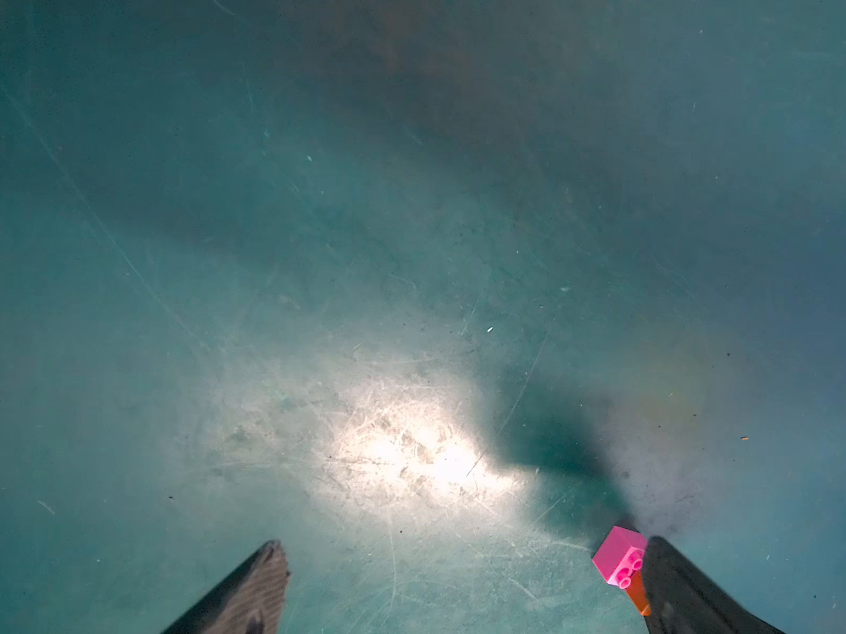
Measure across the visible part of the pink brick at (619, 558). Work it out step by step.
Real size ~ 3.9 cm
Edge pixels: (605, 579), (637, 532)
Size in the image = sqrt((637 - 605)**2 + (579 - 532)**2) = 57 px
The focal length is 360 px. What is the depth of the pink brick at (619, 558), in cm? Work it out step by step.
Distance from the camera = focal length * real size / size in the image = 360 * 3.9 / 57 = 24.6 cm
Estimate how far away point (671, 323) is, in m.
0.21
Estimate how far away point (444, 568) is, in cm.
22.9
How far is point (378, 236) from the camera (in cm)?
15.5
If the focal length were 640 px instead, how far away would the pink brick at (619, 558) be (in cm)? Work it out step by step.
Distance from the camera = focal length * real size / size in the image = 640 * 3.9 / 57 = 43.8 cm
